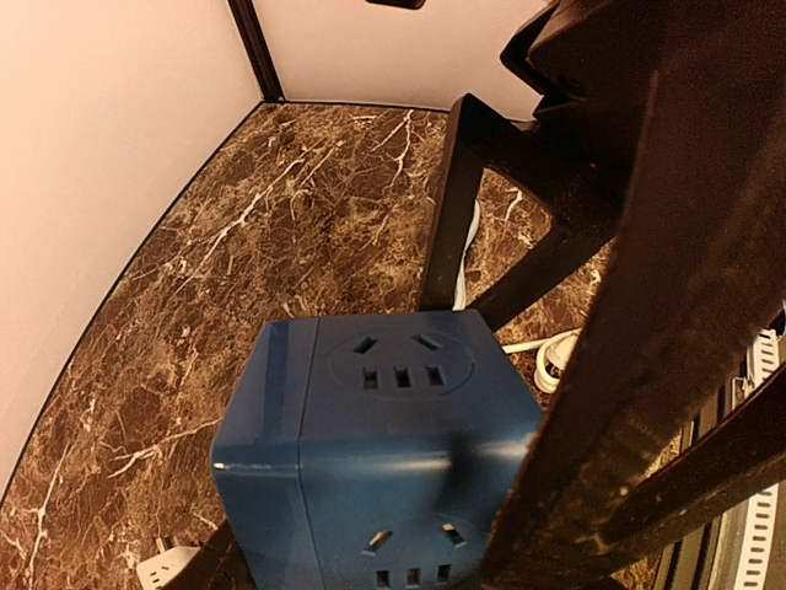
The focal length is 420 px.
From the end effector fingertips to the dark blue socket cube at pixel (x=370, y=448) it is 4.1 centimeters.
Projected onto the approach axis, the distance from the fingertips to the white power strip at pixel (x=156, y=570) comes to 8.3 centimeters.
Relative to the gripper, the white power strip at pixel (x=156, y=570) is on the left.
